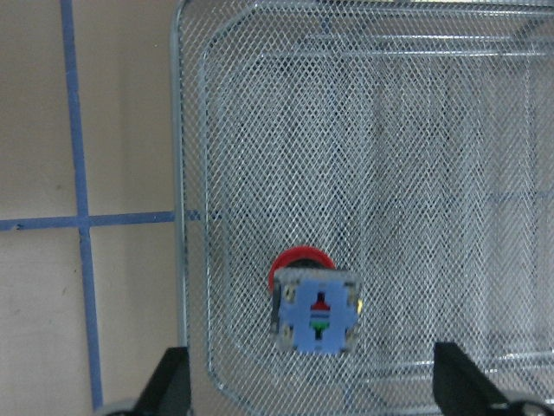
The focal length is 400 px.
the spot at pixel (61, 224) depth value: 369 mm
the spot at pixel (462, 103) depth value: 372 mm
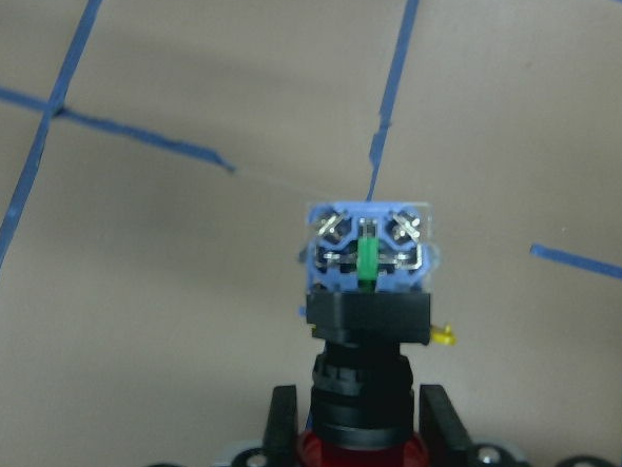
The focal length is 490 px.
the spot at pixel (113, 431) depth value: 328 mm
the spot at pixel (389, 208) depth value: 136 mm
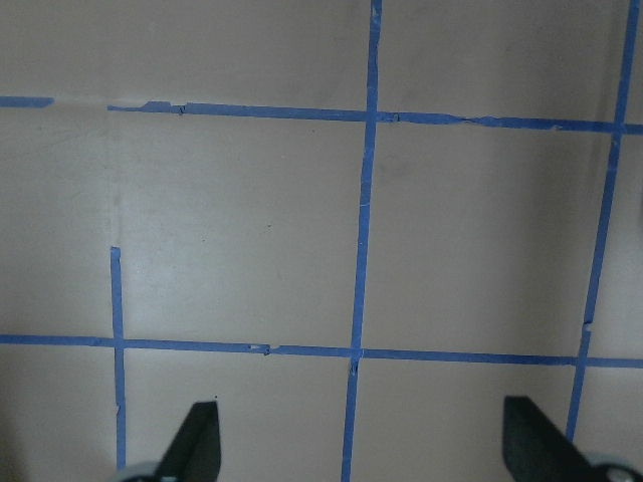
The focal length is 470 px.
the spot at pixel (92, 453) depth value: 509 mm
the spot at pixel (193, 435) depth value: 123 mm
